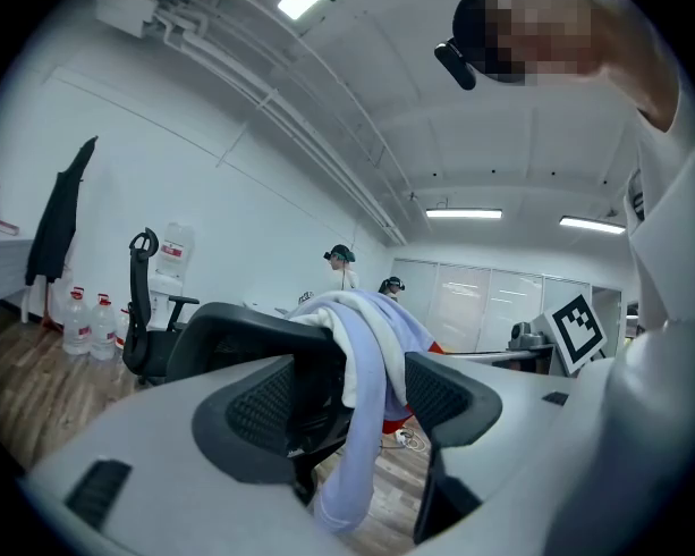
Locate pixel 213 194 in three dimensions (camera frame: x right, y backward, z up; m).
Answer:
(-1.368, -1.375, 0.841)

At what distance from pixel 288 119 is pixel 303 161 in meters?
0.769

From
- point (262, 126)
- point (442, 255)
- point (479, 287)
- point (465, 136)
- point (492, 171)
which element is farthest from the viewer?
point (442, 255)

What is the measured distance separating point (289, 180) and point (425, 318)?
136.15 inches

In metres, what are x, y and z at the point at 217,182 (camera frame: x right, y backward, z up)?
(-1.349, -1.367, 0.980)

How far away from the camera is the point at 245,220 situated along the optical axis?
67.02 inches

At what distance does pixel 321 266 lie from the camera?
2.735 meters

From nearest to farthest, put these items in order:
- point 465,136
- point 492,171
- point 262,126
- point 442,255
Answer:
1. point 262,126
2. point 465,136
3. point 492,171
4. point 442,255

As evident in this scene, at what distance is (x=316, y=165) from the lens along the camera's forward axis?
230.9cm

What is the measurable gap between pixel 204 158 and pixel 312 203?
150.9 cm

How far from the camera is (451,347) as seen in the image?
2.881 metres

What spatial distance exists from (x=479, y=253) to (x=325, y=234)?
3.063 meters

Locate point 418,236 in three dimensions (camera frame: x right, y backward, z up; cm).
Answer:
(170.1, -383.2, 98.0)

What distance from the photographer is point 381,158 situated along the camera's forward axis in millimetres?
2649

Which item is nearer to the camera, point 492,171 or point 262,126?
point 262,126

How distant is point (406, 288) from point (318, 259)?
7.082 ft

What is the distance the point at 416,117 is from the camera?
5.453 feet

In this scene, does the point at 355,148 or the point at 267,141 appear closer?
the point at 267,141

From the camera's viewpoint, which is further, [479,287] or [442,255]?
[442,255]

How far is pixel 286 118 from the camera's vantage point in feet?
4.366

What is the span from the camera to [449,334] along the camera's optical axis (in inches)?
117.16

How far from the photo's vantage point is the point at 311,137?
1.606m

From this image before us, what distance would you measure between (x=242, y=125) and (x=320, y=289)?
2.520 meters
